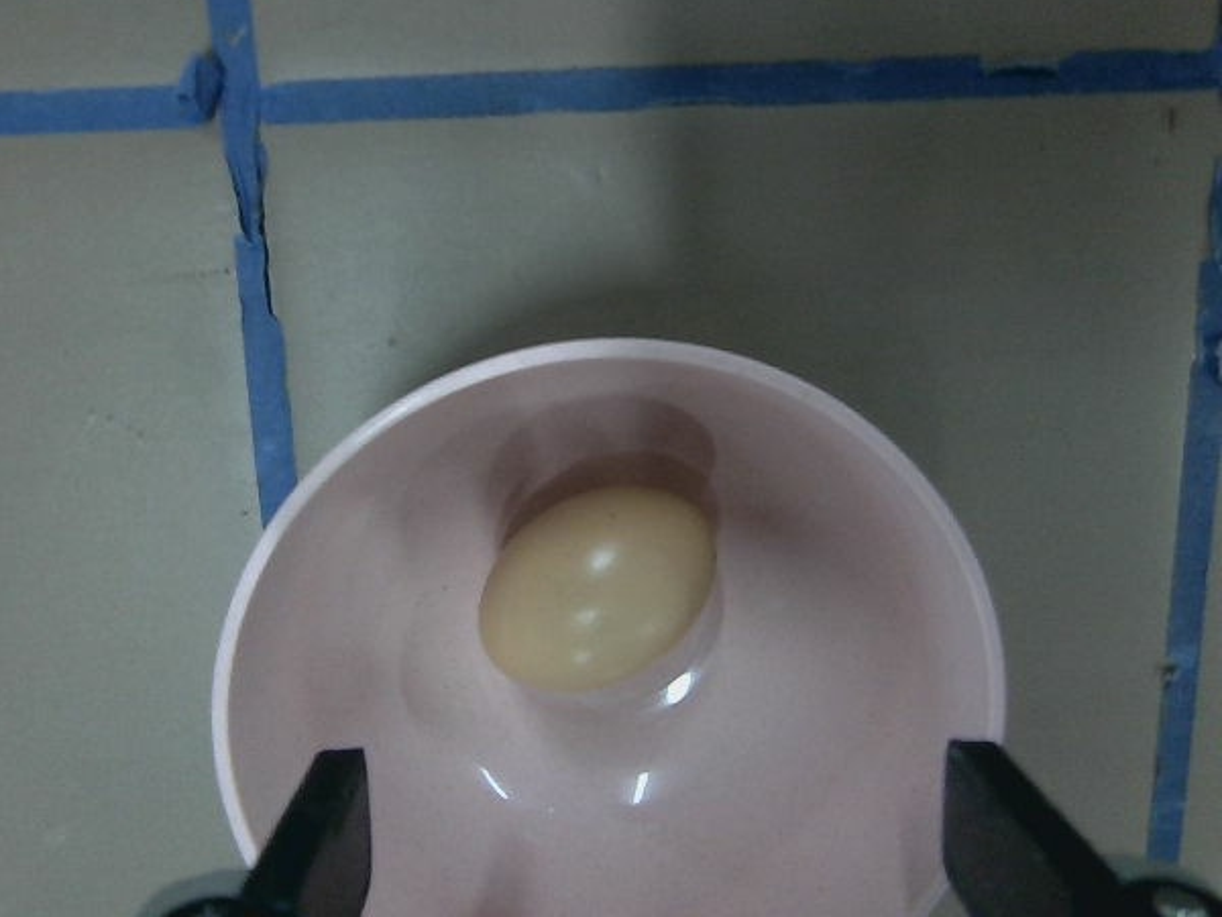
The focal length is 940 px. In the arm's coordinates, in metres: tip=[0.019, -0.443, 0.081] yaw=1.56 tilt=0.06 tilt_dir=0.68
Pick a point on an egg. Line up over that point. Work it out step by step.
Egg: at (599, 585)
Spot straight below the gripper: (624, 656)
Offset right in the image ~ -0.005 m
Offset up in the image ~ 0.017 m
Image right, in the arm's axes = (cos(yaw), sin(yaw)) = (cos(1.56), sin(1.56)) = (0.011, 1.000)
Image up, in the arm's axes = (-sin(yaw), cos(yaw)) = (-1.000, 0.011)
Move = offset right * image right + offset up * image up = -0.005 * (0.011, 1.000) + 0.017 * (-1.000, 0.011) = (-0.017, -0.005) m
Target = tip + move = (0.019, -0.443) + (-0.017, -0.005) = (0.002, -0.448) m
Length of the move = sqrt((-0.017)**2 + (-0.005)**2) = 0.018 m
Lined up before moving (within 0.02 m)? 0.018 < 0.02, so yes
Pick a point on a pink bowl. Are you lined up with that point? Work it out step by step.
Pink bowl: at (762, 775)
Spot straight below the gripper: (624, 656)
Offset right in the image ~ 0.033 m
Offset up in the image ~ -0.035 m
Image right, in the arm's axes = (cos(yaw), sin(yaw)) = (cos(1.56), sin(1.56)) = (0.011, 1.000)
Image up, in the arm's axes = (-sin(yaw), cos(yaw)) = (-1.000, 0.011)
Move = offset right * image right + offset up * image up = 0.033 * (0.011, 1.000) + (-0.035) * (-1.000, 0.011) = (0.035, 0.033) m
Target = tip + move = (0.019, -0.443) + (0.035, 0.033) = (0.054, -0.410) m
Length of the move = sqrt(0.035**2 + 0.033**2) = 0.048 m
Lined up (within 0.02 m)? 0.048 >= 0.02, so no
